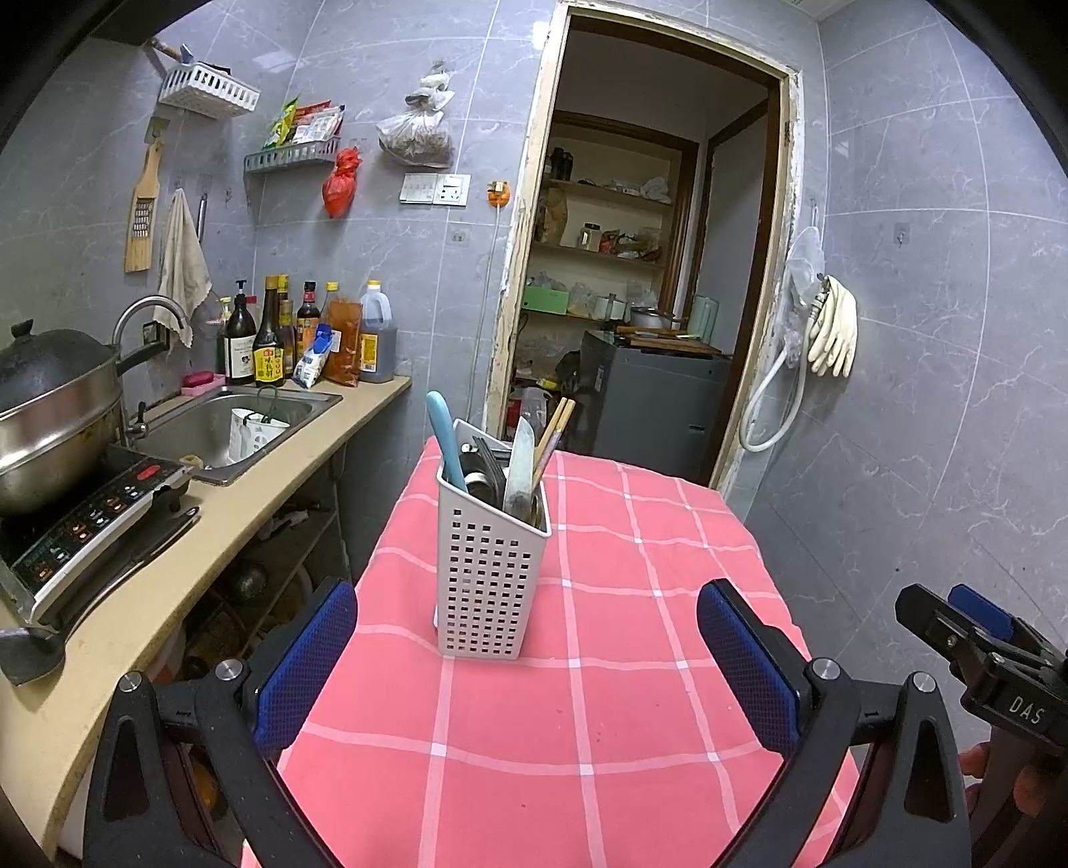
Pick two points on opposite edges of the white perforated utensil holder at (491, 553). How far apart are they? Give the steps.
Actual span ≈ 7.1 cm
Edge pixels: (437, 562), (540, 562)
Span in pixels = 540 - 437 = 103 px
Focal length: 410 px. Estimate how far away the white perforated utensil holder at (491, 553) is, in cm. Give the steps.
Depth = focal length × actual span / span in pixels = 410 × 7.1 / 103 = 28.3 cm
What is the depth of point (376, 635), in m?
0.303
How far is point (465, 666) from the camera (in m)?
0.308
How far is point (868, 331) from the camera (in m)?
0.672
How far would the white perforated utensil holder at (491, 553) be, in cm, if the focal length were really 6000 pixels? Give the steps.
Depth = focal length × actual span / span in pixels = 6000 × 7.1 / 103 = 413.6 cm
